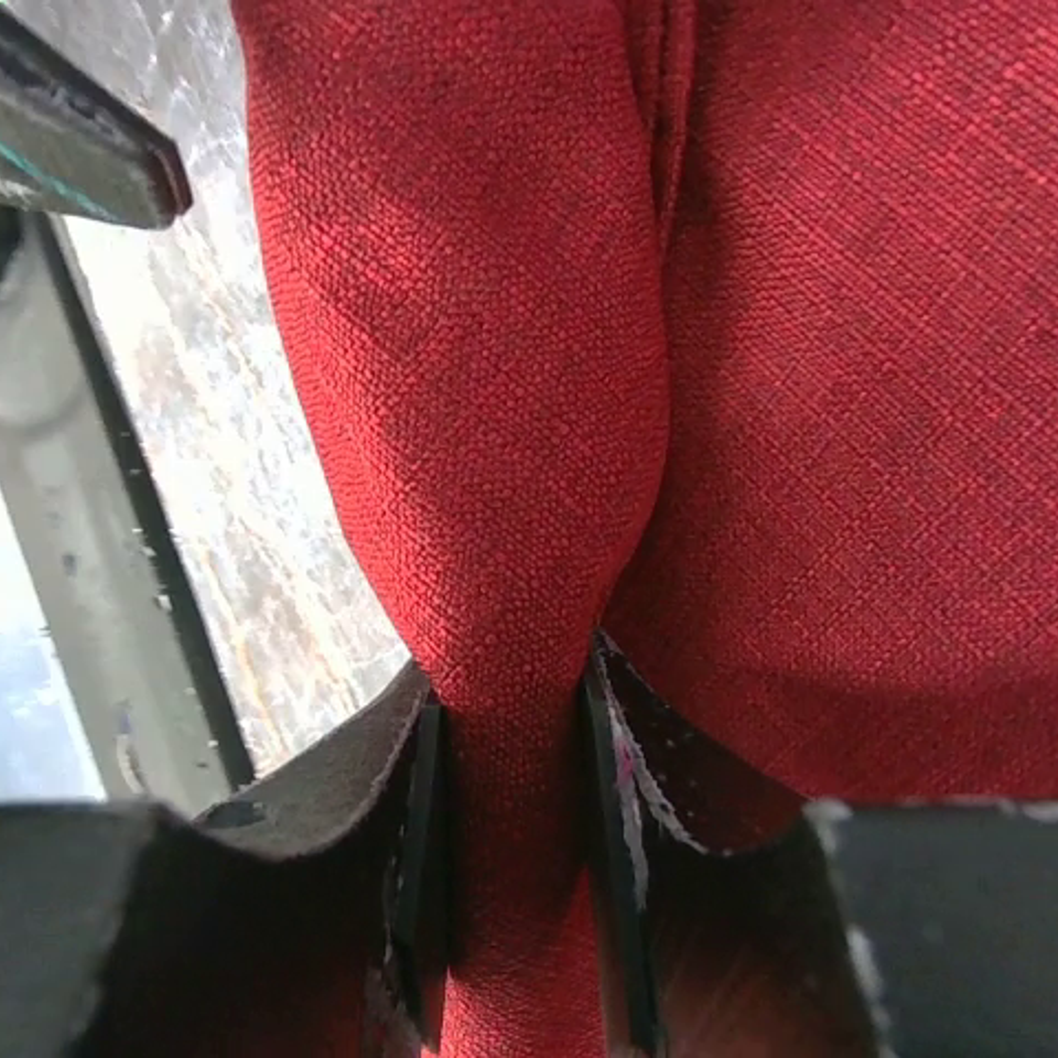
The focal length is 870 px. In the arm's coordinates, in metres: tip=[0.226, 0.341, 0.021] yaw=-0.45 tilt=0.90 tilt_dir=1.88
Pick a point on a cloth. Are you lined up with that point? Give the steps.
Cloth: at (783, 340)
Spot straight below the gripper: (560, 633)
Error right in the picture ≈ 0.040 m
Error up in the picture ≈ 0.053 m
Picture right, in the arm's axes = (cos(yaw), sin(yaw)) = (cos(-0.45), sin(-0.45)) = (0.900, -0.435)
Picture up, in the arm's axes = (-sin(yaw), cos(yaw)) = (0.435, 0.900)
Move = error right * picture right + error up * picture up = 0.040 * (0.900, -0.435) + 0.053 * (0.435, 0.900) = (0.059, 0.030) m
Target = tip + move = (0.226, 0.341) + (0.059, 0.030) = (0.285, 0.371) m
Distance to move = sqrt(0.059^2 + 0.030^2) = 0.066 m
Lined up (within 0.02 m)? 0.066 >= 0.02, so no
